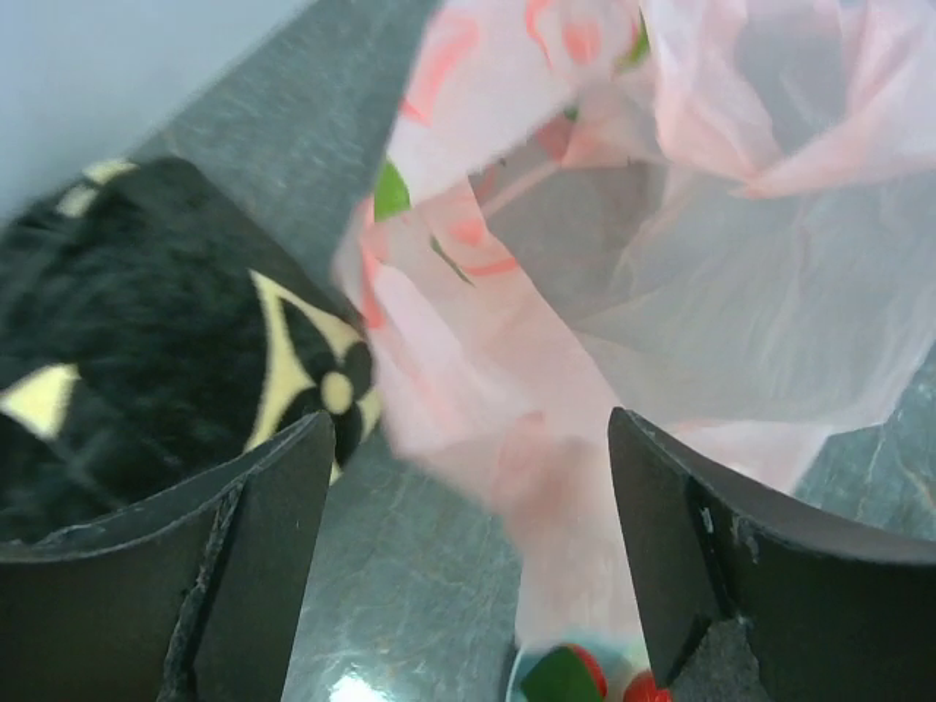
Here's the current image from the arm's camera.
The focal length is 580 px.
Operator: Estimate the distance from the fingertips to the black patterned cloth at <167, 337>. Measure in centimeters. Reply in plain English.
Robot: From the end effector fingertips to the black patterned cloth at <167, 337> it is 25.8 centimeters.
Operator: from the fingertips, is the pink plastic bag at <531, 212> under 30 centimeters away
Write 1 for yes and 0 for no.
Robot: 0
